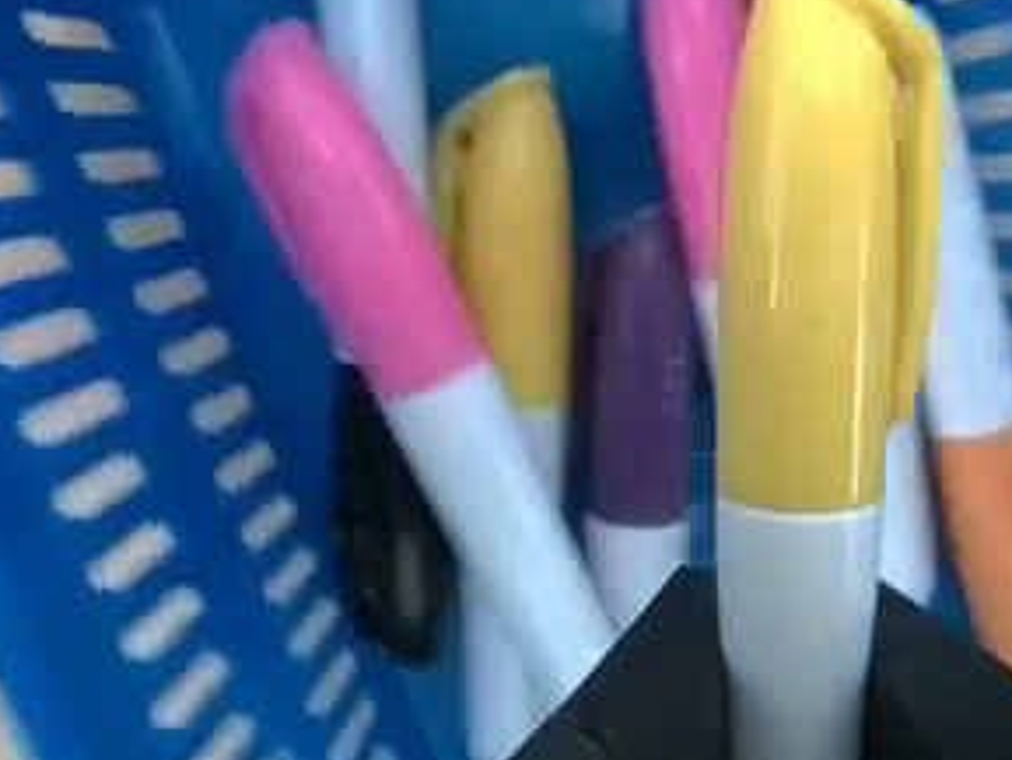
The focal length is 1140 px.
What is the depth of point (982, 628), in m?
0.144
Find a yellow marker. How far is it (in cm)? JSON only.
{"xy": [838, 106], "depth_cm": 7.4}
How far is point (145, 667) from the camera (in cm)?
10.1
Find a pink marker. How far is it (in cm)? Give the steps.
Location: (330, 190)
Opposite edges: (375, 388), (473, 333)
Apparent size = sqrt((473 - 375)^2 + (388 - 333)^2) = 112 px
Physical size: about 1.2 cm
Depth = focal length * physical size / apparent size = 1140 * 1.2 / 112 = 12.2 cm
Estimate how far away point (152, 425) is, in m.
0.112
